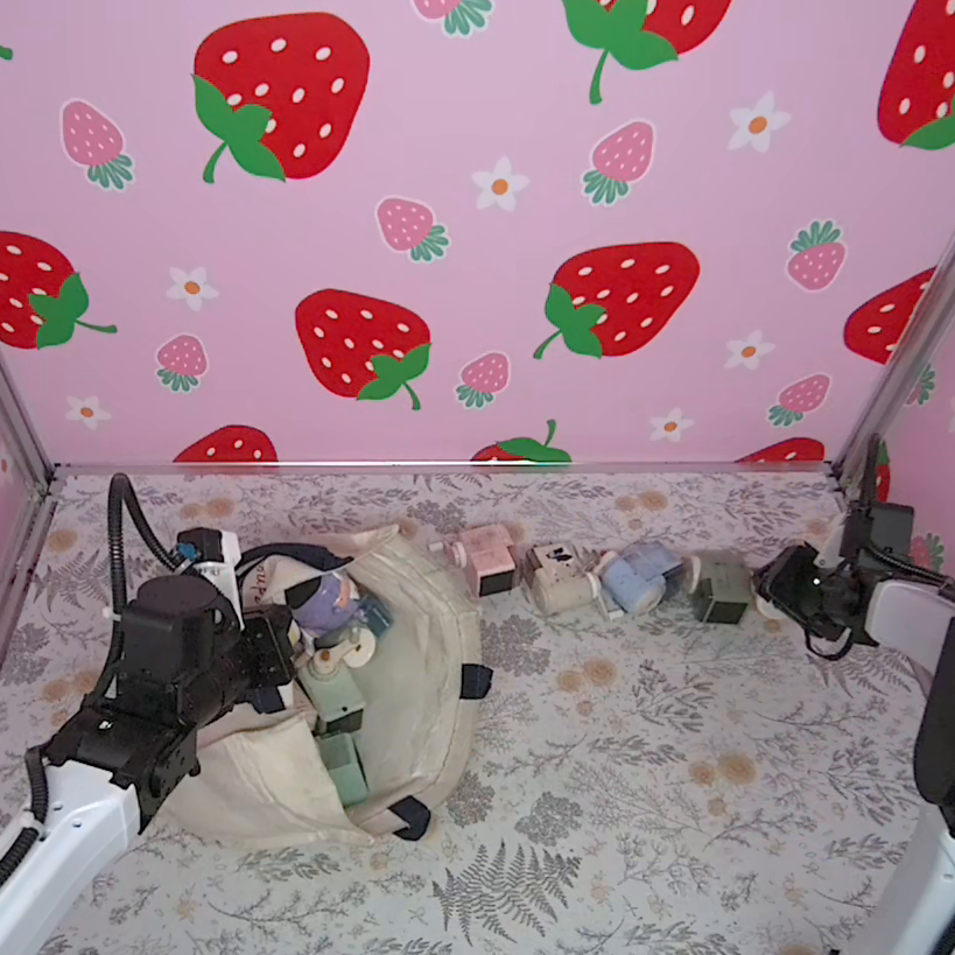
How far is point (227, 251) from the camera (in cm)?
101.8
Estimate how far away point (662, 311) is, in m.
1.07
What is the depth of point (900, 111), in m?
0.89
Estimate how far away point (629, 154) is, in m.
0.93
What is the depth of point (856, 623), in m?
0.78
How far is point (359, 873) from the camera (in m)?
0.88
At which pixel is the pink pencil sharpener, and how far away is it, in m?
(489, 547), 1.076 m
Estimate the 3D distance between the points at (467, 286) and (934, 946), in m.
0.81
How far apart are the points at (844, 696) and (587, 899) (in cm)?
40.9
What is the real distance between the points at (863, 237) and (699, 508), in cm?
38.6
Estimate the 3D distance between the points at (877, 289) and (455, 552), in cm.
61.9
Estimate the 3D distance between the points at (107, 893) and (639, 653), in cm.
65.3
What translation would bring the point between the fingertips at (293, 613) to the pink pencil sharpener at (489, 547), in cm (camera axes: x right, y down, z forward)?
21.6, -6.5, 25.5
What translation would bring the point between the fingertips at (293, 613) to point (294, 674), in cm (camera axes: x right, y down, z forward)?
1.3, 4.5, -9.6
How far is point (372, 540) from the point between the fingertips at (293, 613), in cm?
11.7
